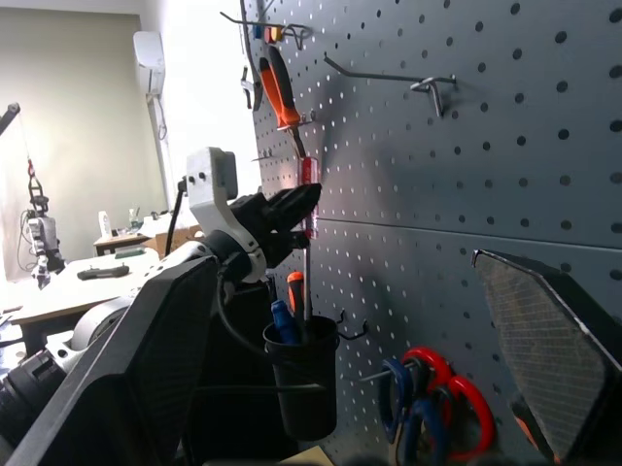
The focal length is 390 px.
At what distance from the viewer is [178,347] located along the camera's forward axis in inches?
3.01

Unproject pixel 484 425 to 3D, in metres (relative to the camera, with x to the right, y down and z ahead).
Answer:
(0.136, 0.147, 0.291)

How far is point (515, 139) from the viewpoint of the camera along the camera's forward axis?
23.9cm

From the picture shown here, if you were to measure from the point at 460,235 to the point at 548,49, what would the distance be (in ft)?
0.45

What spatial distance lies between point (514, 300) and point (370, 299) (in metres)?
0.36

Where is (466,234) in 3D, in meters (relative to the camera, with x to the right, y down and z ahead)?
(0.122, 0.000, 0.292)

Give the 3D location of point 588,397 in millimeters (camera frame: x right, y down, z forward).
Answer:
(48, 28, 65)

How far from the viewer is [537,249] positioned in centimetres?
24.1

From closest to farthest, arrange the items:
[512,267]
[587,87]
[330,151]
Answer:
[512,267]
[587,87]
[330,151]

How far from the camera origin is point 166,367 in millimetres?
72

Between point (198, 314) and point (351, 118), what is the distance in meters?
0.36

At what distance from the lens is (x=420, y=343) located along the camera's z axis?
1.209ft

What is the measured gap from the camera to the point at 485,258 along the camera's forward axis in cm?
10.3

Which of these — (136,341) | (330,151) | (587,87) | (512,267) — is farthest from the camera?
(330,151)

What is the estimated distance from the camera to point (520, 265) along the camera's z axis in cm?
8.5

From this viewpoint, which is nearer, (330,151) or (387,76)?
(387,76)

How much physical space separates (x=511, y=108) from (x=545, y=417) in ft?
0.70

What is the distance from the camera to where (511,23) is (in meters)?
0.23

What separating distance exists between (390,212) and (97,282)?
1.19m

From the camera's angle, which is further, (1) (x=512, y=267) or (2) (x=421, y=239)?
(2) (x=421, y=239)

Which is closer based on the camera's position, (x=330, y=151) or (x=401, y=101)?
(x=401, y=101)

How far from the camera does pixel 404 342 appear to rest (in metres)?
0.39

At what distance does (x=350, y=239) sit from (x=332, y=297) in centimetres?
11.0
